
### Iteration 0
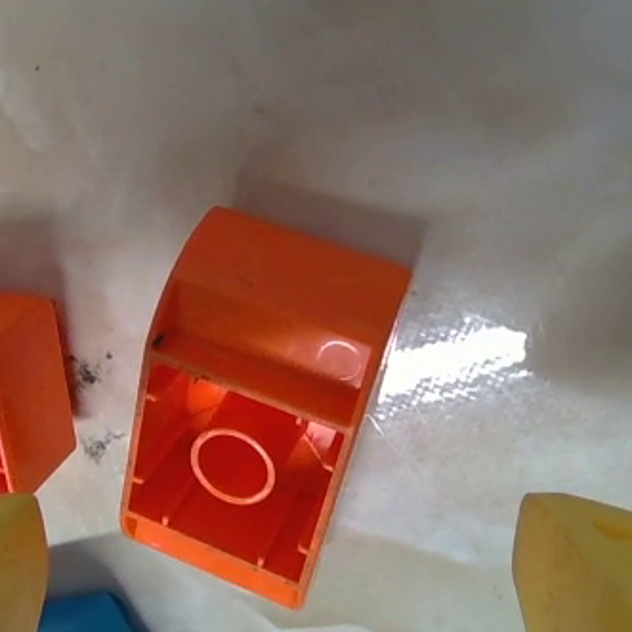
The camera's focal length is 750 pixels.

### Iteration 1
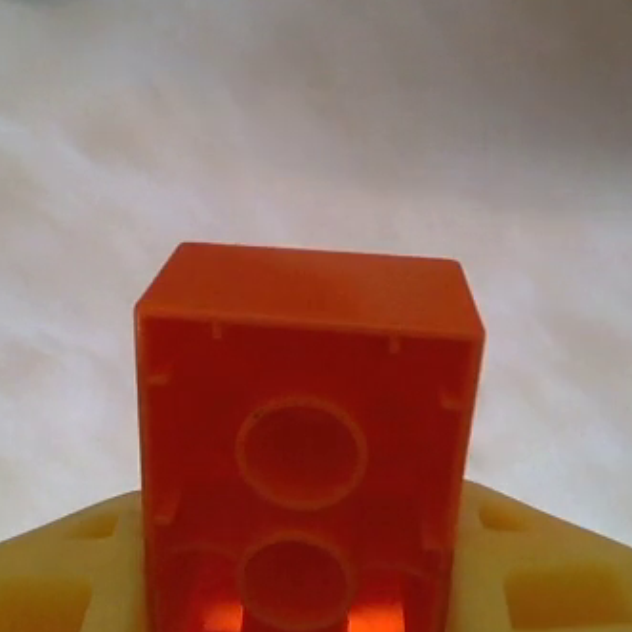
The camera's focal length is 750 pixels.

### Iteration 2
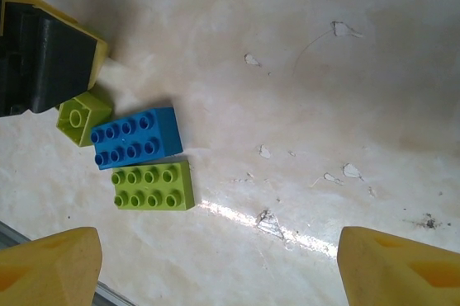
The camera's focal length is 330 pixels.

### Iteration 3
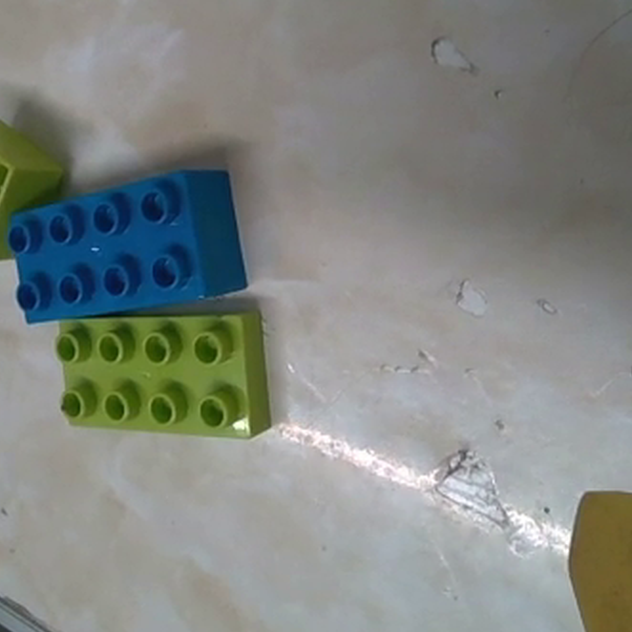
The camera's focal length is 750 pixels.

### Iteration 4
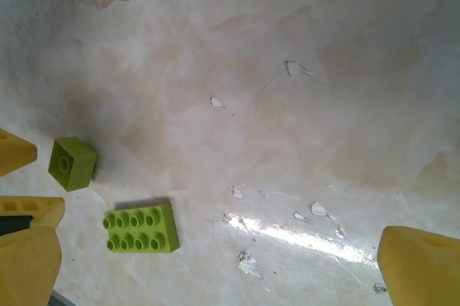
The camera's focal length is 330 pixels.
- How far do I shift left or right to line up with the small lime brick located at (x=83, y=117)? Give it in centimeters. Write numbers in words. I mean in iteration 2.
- left: ten centimetres
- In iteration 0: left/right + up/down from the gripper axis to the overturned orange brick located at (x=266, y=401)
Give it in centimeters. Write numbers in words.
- left: zero centimetres, up: one centimetre
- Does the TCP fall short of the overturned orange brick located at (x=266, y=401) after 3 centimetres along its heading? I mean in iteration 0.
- nope
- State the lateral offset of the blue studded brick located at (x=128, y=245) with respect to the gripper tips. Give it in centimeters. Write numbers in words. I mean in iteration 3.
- left: four centimetres
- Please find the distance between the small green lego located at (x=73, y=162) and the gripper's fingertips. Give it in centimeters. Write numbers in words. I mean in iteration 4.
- nineteen centimetres
